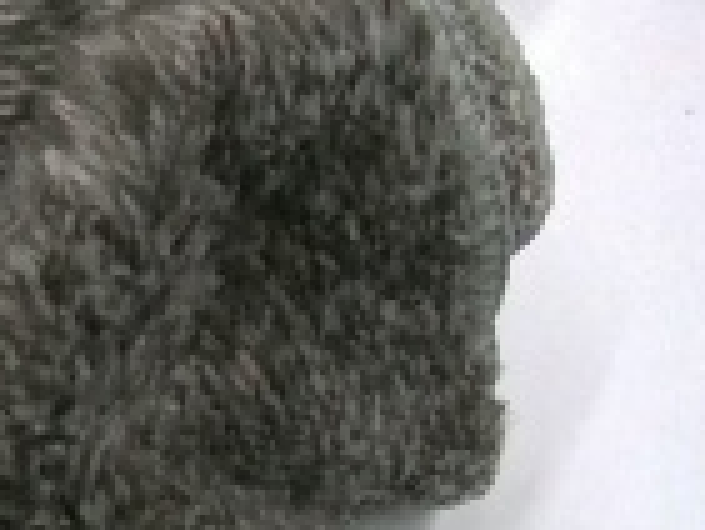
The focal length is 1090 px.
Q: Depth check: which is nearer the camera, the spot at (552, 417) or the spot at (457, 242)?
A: The spot at (457, 242).
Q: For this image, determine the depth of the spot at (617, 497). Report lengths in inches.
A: Approx. 7.4 inches.
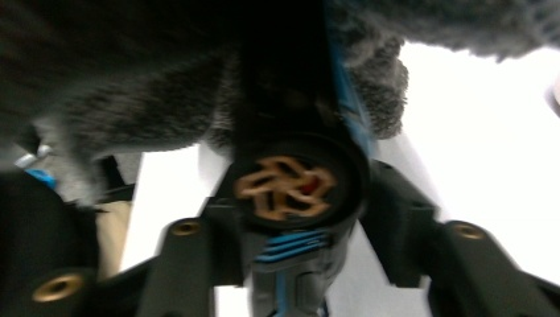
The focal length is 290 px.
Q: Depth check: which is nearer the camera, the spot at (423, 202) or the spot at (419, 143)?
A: The spot at (423, 202).
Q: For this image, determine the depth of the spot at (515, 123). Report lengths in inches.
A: Approx. 8.5 inches.
